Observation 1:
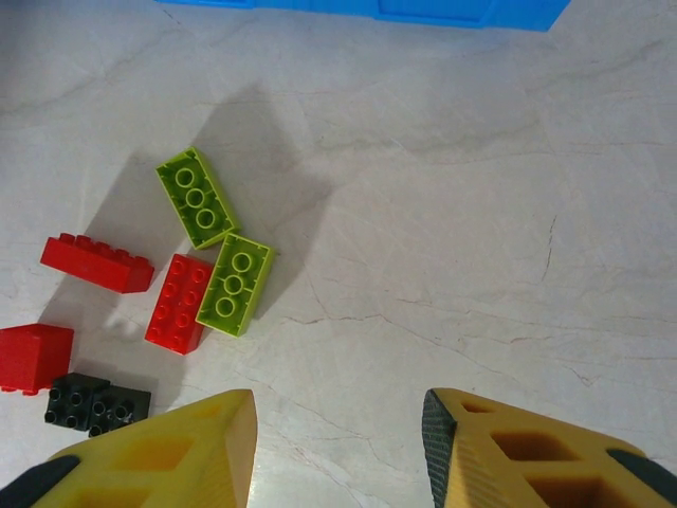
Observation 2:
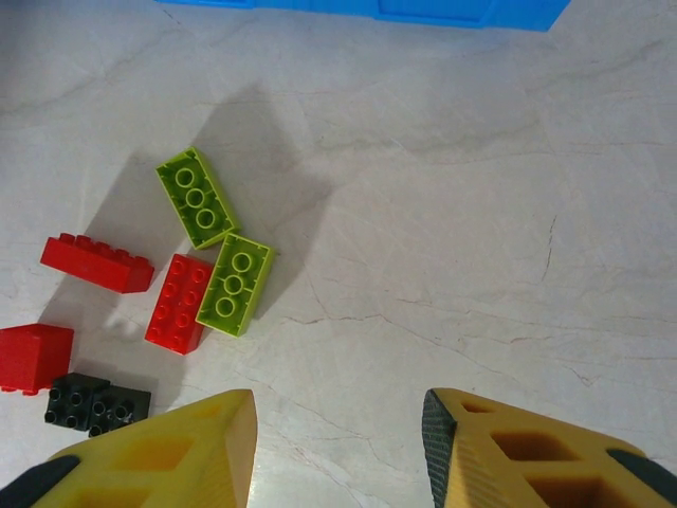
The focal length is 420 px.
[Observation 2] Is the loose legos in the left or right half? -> Left.
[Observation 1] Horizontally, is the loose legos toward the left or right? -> Left.
